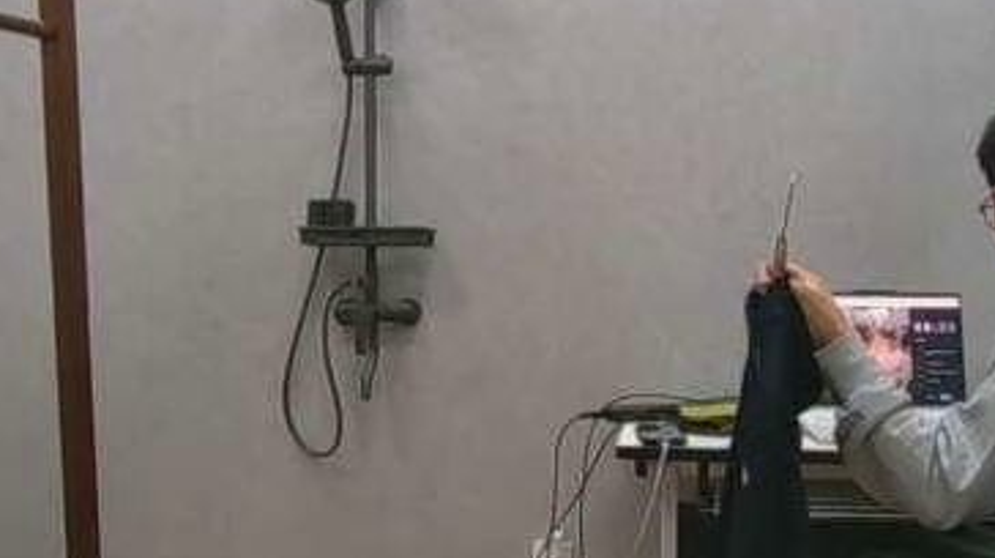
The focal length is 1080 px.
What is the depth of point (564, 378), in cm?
236.5
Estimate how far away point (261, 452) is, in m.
2.45
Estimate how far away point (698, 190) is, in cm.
229.8
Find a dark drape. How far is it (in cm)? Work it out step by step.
Pixel: (761, 496)
Endpoints: (725, 488), (804, 495)
Apparent size = √((804 − 725)² + (495 − 488)²) = 79 px
True size ≈ 9.6 cm
Depth = focal length × true size ÷ apparent size = 1080 × 9.6 ÷ 79 = 131.2 cm
